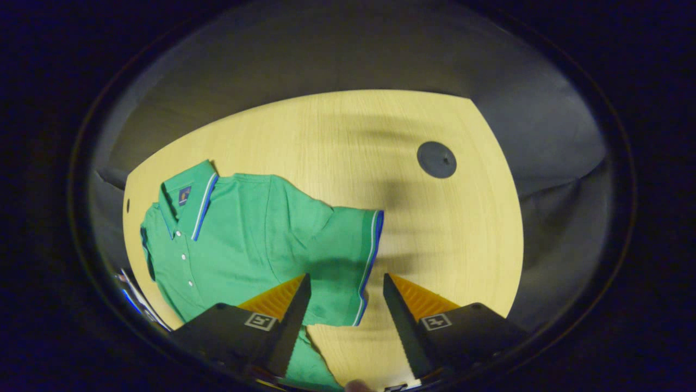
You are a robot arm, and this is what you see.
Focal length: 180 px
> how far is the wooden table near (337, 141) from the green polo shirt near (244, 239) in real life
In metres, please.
approx. 0.170 metres
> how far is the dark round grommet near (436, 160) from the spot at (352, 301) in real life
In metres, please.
approx. 0.205 metres
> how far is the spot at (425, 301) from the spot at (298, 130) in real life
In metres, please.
approx. 0.240 metres
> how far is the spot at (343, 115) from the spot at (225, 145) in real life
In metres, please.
approx. 0.177 metres
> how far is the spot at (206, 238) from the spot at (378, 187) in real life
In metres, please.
approx. 0.226 metres
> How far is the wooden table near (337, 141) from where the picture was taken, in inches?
approx. 7.8 inches
